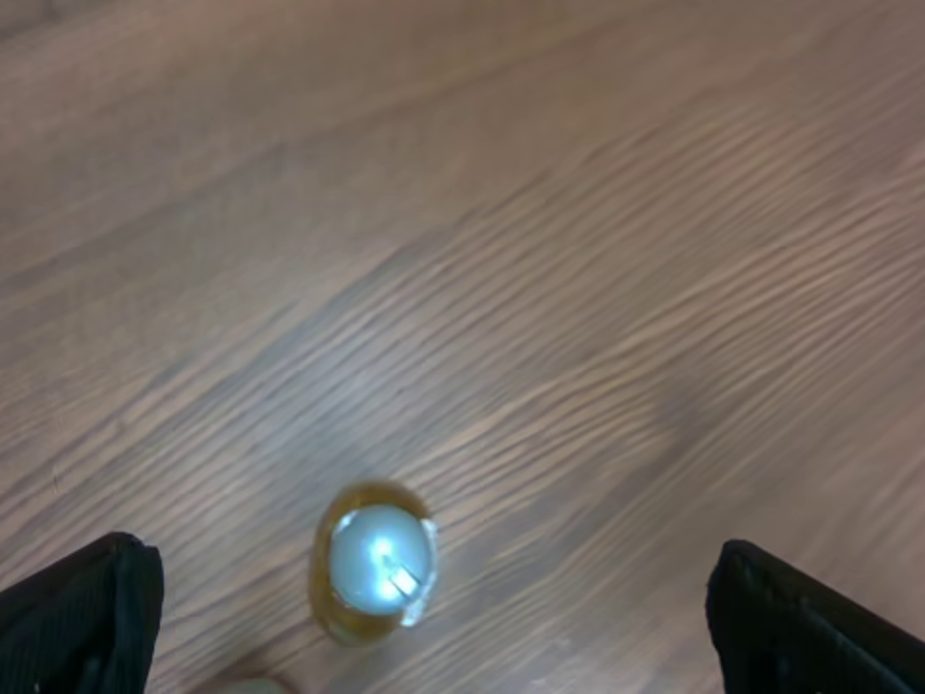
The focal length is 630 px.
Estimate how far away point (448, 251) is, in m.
0.398
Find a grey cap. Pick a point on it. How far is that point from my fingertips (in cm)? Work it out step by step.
Where the fingertips would meet: at (417, 570), depth ≈ 9.5 cm
Grey cap: at (380, 560), depth ≈ 18.1 cm
Forward = object depth − fingertip depth = 18.1 − 9.5 = 8.6 cm
Right of the fingertips ≈ -1.2 cm
Down from the fingertips ≈ 2.8 cm
Distance = √(forward² + right² + down²) = √(8.6² + (-1.2)² + 2.8²) = 9.1 cm
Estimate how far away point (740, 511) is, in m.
0.371
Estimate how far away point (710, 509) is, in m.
0.369
